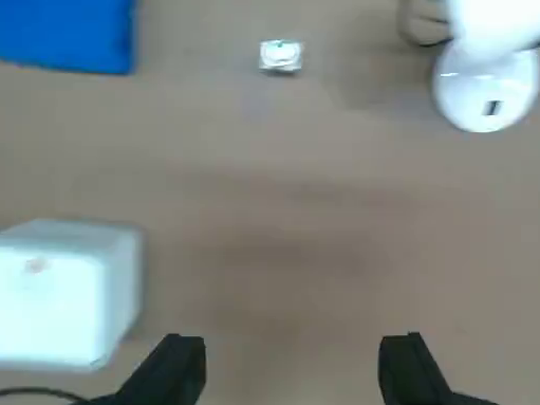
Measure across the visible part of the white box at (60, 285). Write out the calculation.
Actual size ≈ 18.2 cm
Edges: (60, 221), (60, 369)
Size in pixels = 369 - 221 = 148 px
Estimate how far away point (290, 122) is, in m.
0.538
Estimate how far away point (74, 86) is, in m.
0.507
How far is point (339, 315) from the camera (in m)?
0.614
